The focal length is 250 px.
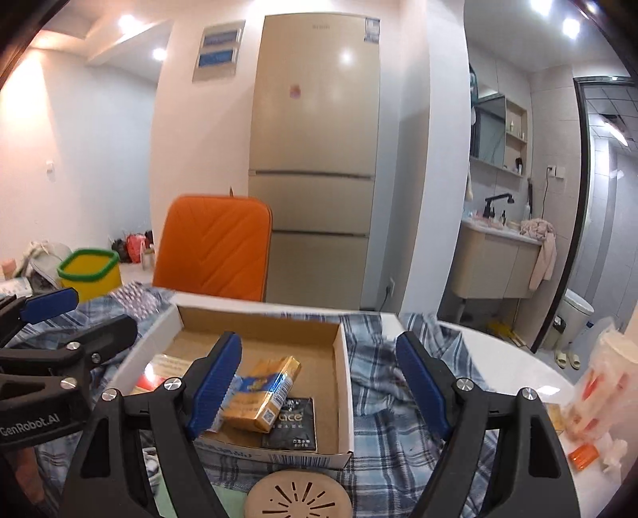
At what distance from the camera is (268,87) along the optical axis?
77.1 cm

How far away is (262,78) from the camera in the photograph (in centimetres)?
75.4

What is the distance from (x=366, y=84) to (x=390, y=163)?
657 millimetres

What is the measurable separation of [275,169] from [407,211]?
0.708 metres

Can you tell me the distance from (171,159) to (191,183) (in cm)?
24.2

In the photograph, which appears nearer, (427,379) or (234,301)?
(427,379)

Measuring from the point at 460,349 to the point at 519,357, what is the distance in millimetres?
137

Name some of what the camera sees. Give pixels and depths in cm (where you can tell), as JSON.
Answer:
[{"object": "round tan disc", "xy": [299, 494]}, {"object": "blue plaid shirt", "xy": [383, 430], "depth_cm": 20.2}, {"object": "orange-gold pack", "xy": [263, 395], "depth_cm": 19.2}, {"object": "black sachet", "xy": [293, 422], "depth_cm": 18.7}, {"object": "shallow cardboard box", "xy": [342, 360], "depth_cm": 25.8}]

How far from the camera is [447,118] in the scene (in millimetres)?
866

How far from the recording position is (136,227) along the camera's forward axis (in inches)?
96.76

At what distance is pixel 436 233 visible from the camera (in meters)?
1.073

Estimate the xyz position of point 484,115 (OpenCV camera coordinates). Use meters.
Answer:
(1.152, -1.069, 1.159)

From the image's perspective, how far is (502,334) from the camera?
4.918ft

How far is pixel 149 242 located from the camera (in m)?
2.297

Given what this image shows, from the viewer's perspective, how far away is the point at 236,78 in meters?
1.123

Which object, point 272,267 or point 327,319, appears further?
point 272,267

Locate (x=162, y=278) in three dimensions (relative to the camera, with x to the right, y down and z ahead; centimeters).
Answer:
(-41.2, 2.6, 54.9)
